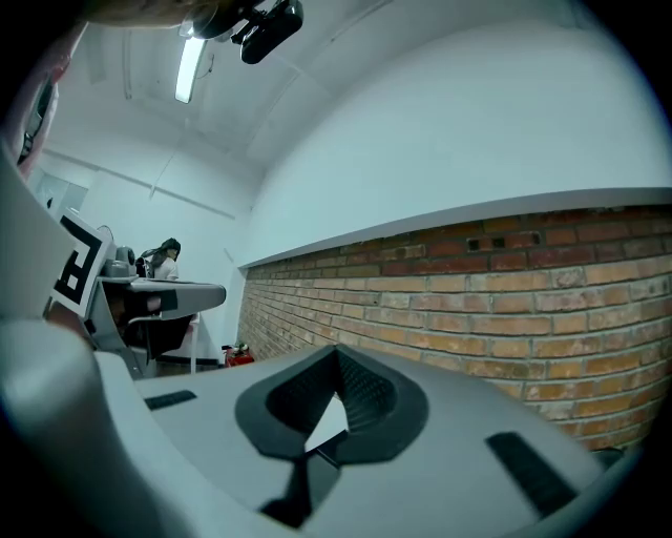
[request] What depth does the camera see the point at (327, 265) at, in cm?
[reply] It's roughly 83.3 centimetres from the lens.
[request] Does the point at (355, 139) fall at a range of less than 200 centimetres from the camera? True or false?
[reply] true
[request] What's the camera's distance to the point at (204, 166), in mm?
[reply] Maybe 1661 millimetres.
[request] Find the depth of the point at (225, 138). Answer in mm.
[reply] Somewhere near 1648 millimetres.
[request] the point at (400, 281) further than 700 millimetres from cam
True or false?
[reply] false
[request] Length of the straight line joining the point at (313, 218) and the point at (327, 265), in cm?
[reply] Approximately 25.3 centimetres.
